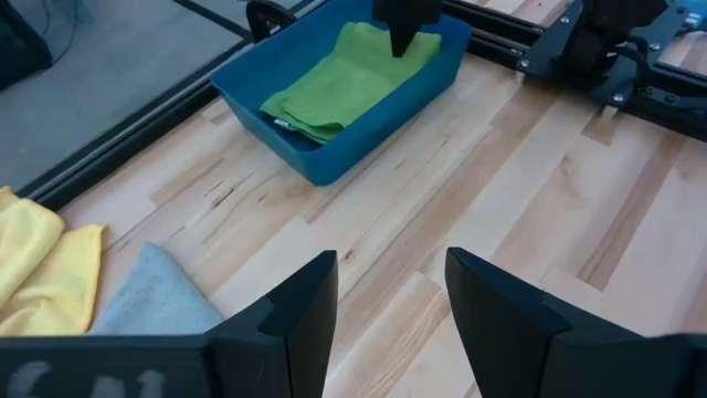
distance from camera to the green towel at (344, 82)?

447 millimeters

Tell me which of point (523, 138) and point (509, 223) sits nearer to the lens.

Point (509, 223)

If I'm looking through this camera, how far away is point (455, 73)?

434 millimeters

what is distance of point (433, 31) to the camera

442 millimeters

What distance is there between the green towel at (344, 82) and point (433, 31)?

128 millimeters

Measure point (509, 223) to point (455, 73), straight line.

203 millimeters

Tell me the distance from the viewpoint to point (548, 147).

382 millimeters

